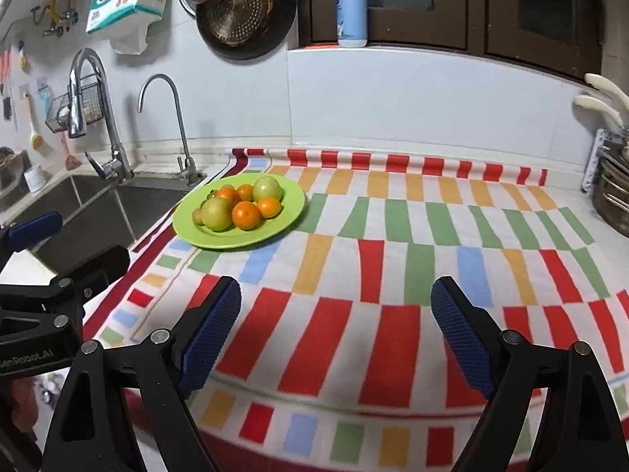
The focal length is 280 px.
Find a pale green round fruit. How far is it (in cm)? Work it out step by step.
Pixel: (267, 186)
Edges: (253, 189), (281, 187)
Span in the image = √((281 - 253)² + (189 - 187)²) = 28 px
Real span ≈ 4.6 cm
Depth = focal length · real span / span in the image = 280 · 4.6 / 28 = 46.0 cm
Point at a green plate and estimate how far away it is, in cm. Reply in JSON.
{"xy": [200, 237], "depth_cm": 36.2}
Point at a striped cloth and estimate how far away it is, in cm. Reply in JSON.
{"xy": [338, 374], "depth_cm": 21.3}
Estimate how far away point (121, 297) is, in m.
0.27
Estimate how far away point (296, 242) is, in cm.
37.7
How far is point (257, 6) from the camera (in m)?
0.41
